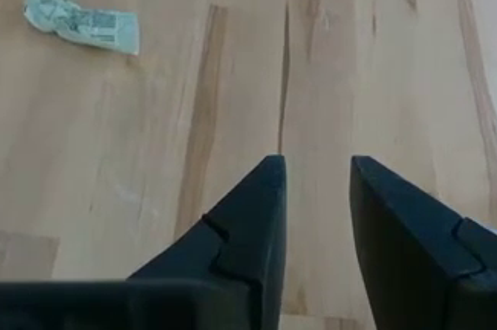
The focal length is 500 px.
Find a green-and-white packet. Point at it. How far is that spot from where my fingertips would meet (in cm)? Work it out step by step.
Where the fingertips would meet: at (328, 182), depth ≈ 10.9 cm
Green-and-white packet: at (92, 26), depth ≈ 23.8 cm
Forward = object depth - fingertip depth = 23.8 - 10.9 = 12.9 cm
Right of the fingertips ≈ -10.0 cm
Down from the fingertips ≈ -5.2 cm
Distance = √(forward² + right² + down²) = √(12.9² + (-10.0)² + (-5.2)²) = 17.1 cm
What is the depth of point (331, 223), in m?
0.233
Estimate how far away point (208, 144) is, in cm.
23.4
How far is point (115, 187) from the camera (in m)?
0.213
